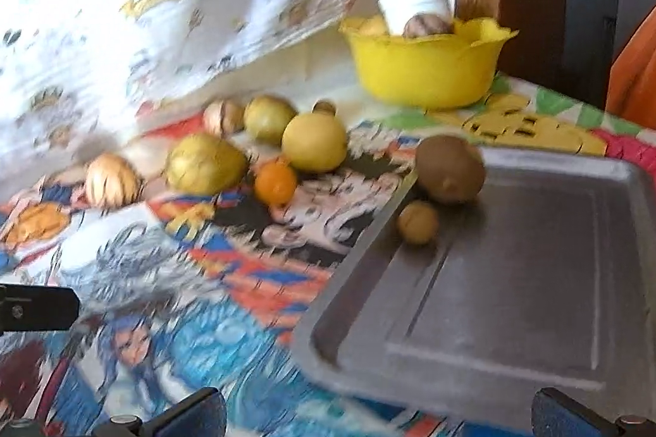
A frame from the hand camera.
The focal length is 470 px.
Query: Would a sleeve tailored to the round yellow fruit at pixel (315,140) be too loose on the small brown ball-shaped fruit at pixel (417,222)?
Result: yes
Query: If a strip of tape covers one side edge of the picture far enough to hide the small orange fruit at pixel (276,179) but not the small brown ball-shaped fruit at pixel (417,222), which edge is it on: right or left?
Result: left
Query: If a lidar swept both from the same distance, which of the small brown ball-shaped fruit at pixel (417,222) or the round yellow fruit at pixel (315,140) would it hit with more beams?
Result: the round yellow fruit
